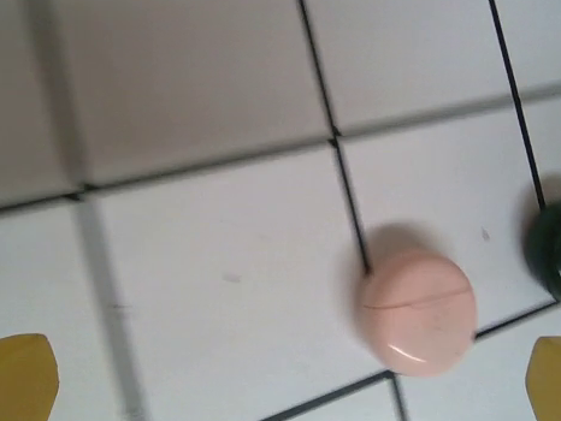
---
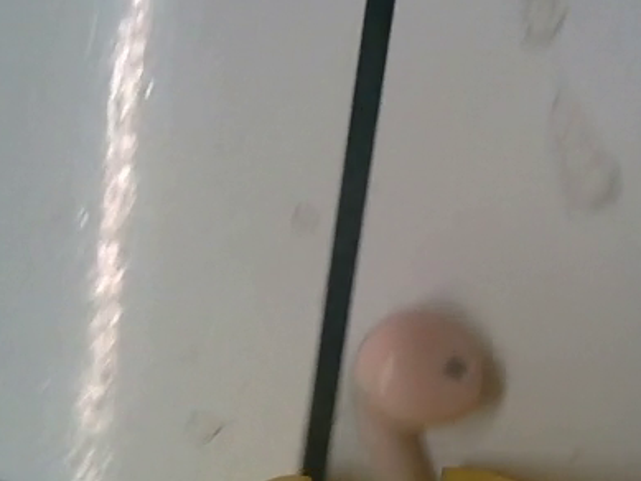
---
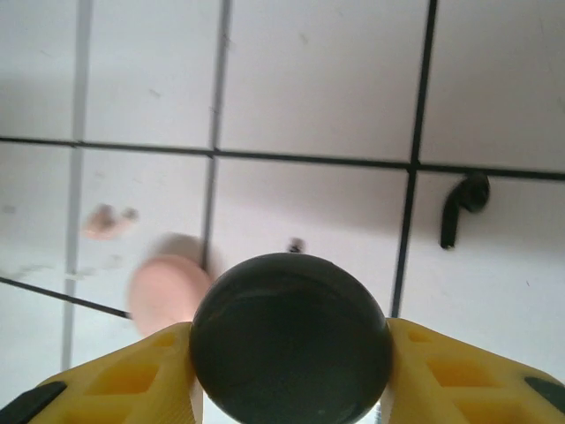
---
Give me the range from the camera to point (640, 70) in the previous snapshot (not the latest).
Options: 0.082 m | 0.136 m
0.082 m
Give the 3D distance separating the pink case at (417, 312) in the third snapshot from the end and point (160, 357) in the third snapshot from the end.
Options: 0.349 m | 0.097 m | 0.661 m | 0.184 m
0.097 m
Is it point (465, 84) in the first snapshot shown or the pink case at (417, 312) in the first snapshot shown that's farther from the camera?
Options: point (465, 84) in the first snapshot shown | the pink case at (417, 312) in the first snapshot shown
point (465, 84) in the first snapshot shown
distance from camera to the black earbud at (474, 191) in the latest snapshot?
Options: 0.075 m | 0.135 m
0.135 m
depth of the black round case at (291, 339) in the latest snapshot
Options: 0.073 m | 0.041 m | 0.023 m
0.073 m
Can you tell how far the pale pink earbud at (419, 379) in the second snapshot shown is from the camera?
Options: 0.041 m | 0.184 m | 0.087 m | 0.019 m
0.087 m
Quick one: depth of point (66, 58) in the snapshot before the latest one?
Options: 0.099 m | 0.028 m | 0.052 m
0.099 m
